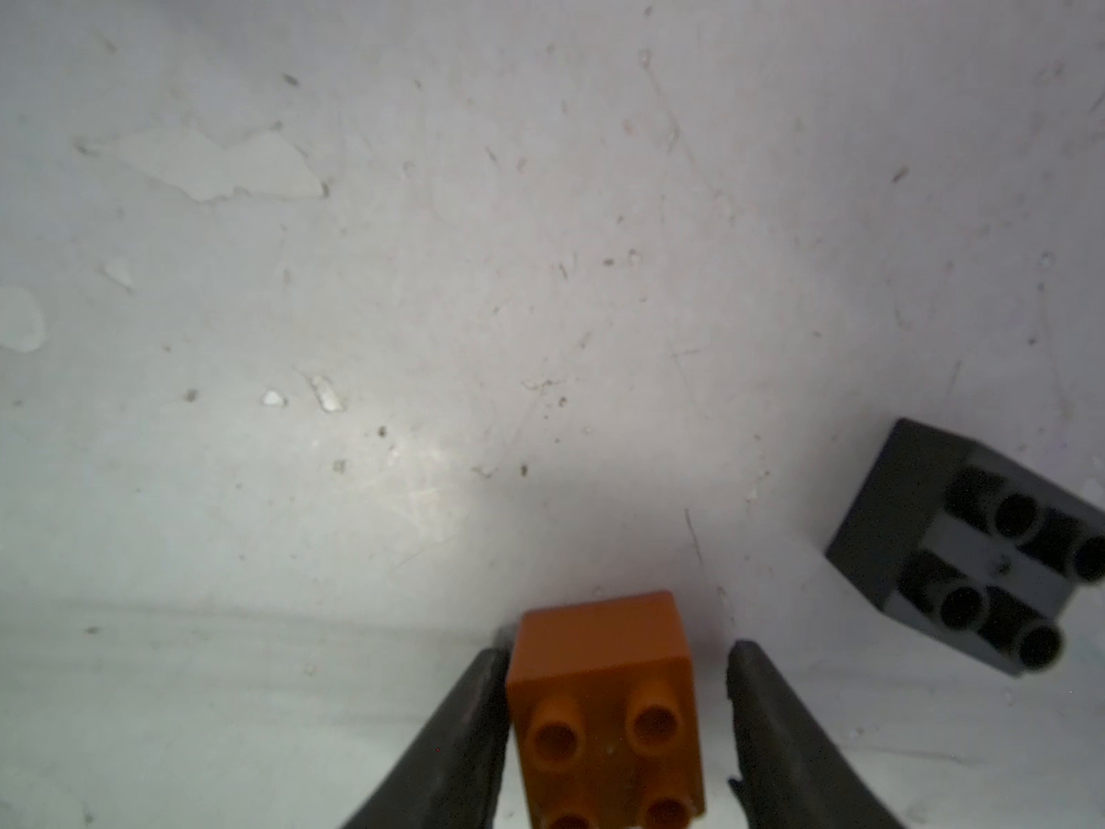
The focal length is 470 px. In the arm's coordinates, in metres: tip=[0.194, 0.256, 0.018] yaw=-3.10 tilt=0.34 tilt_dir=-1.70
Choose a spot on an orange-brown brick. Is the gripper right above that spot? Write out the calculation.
Orange-brown brick: pixel (606, 717)
Where the gripper would land: (618, 671)
Offset right in the image: about -0.003 m
Offset up in the image: about 0.003 m
Image right, in the arm's axes = (cos(yaw), sin(yaw)) = (cos(-3.10), sin(-3.10)) = (-0.999, -0.042)
Image up, in the arm's axes = (-sin(yaw), cos(yaw)) = (0.042, -0.999)
Move = offset right * image right + offset up * image up = -0.003 * (-0.999, -0.042) + 0.003 * (0.042, -0.999) = (0.003, -0.003) m
New position = tip + move = (0.194, 0.256) + (0.003, -0.003) = (0.197, 0.253) m
Length of the move = sqrt(0.003^2 + (-0.003)^2) = 0.004 m
Lined up (within 0.02 m)? 0.004 < 0.02, so yes
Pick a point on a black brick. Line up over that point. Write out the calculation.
Black brick: pixel (965, 546)
Where the gripper would land: (618, 671)
Offset right in the image: about 0.057 m
Offset up in the image: about 0.031 m
Image right, in the arm's axes = (cos(yaw), sin(yaw)) = (cos(-3.10), sin(-3.10)) = (-0.999, -0.042)
Image up, in the arm's axes = (-sin(yaw), cos(yaw)) = (0.042, -0.999)
Move = offset right * image right + offset up * image up = 0.057 * (-0.999, -0.042) + 0.031 * (0.042, -0.999) = (-0.056, -0.033) m
New position = tip + move = (0.194, 0.256) + (-0.056, -0.033) = (0.138, 0.223) m
Length of the move = sqrt((-0.056)^2 + (-0.033)^2) = 0.065 m
Already lined up (within 0.02 m)? 0.065 >= 0.02, so no
